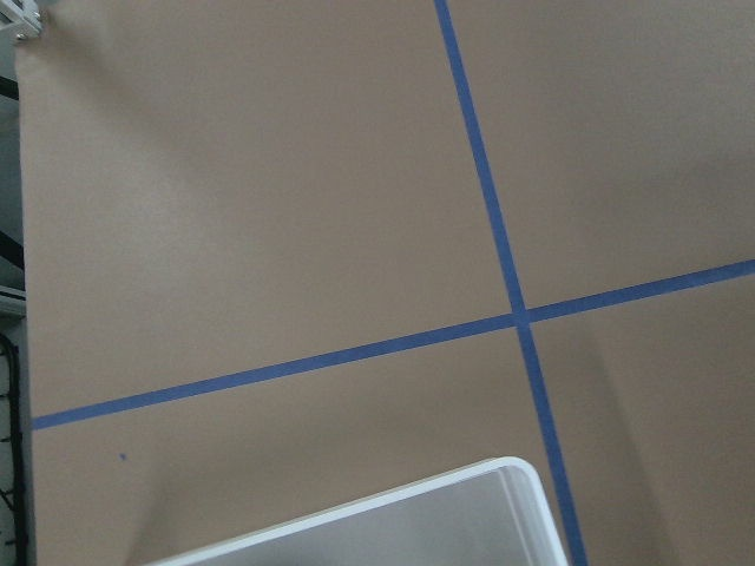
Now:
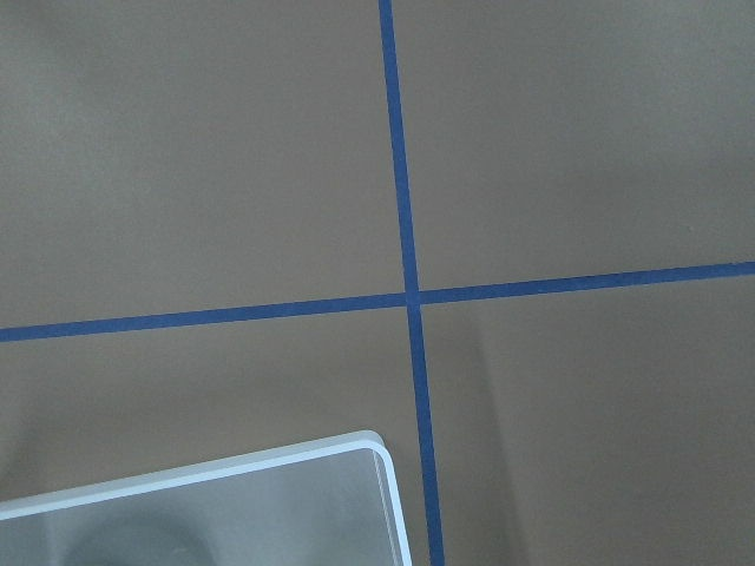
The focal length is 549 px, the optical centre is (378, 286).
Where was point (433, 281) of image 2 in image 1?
[539, 297]
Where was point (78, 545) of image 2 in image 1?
out of view
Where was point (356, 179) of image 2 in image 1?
[447, 208]
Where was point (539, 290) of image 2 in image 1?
[653, 294]
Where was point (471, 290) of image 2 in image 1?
[580, 302]
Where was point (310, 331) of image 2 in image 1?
[422, 363]
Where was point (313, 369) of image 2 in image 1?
[429, 400]
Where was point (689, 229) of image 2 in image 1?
out of view
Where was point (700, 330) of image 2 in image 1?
out of view
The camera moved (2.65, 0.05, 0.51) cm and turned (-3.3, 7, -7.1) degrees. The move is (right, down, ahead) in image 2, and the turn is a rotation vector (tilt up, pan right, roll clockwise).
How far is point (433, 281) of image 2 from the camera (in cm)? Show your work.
Match in image 1: (539, 297)
Lens distortion: small
With the camera's turn undone = (539, 297) rotated by (3.3, -7, 7.1) degrees = (468, 281)
Disparity in x = 468 - 433 = 35 px
Pixels from centre = 468 - 378 = 90 px
Depth = (focal length * move right - pixels from centre * move ahead) / disparity = (549 * 2.65 - 90 * 0.51) / 35 = (1454.85 - 45.9) / 35 = 1408.95 / 35 = 40.3 cm
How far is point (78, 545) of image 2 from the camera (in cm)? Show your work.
Match in image 1: out of view, so can't triangulate
Depth: about 38.9 cm
